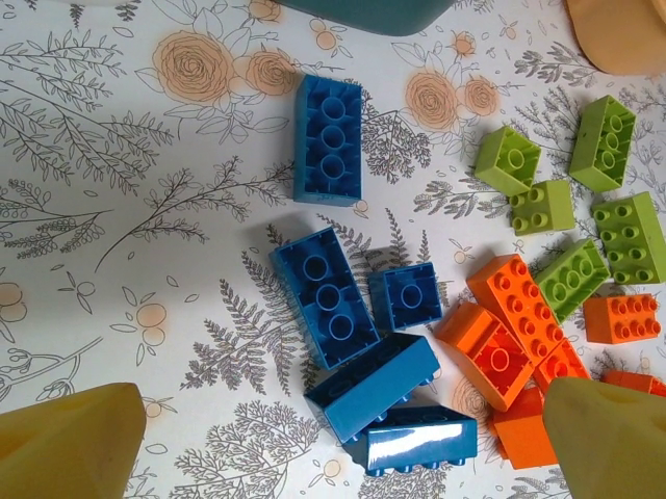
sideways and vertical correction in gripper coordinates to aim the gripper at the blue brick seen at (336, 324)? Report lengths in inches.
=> The in-plane displacement from the gripper axis to the blue brick seen at (336, 324) amounts to 0.1 inches to the left and 2.1 inches down.
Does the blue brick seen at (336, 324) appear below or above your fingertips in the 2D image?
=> In the 2D image, the blue brick seen at (336, 324) is above the fingertips.
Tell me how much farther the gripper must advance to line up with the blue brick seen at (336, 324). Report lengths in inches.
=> Looks like 4.0 inches.
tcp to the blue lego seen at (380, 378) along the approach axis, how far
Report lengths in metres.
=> Roughly 0.078 metres ahead of the tips.
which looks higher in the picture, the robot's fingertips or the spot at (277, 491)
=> The robot's fingertips are higher in the picture.
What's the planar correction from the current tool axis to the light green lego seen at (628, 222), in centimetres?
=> It's 20.5 centimetres to the right and 3.5 centimetres down in the gripper's frame.
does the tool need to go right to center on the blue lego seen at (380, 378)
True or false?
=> True
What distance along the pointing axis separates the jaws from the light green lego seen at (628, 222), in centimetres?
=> Something like 19.7 centimetres.
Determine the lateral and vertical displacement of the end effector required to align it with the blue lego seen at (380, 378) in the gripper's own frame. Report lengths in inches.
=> The in-plane displacement from the gripper axis to the blue lego seen at (380, 378) amounts to 0.7 inches to the right and 2.7 inches down.
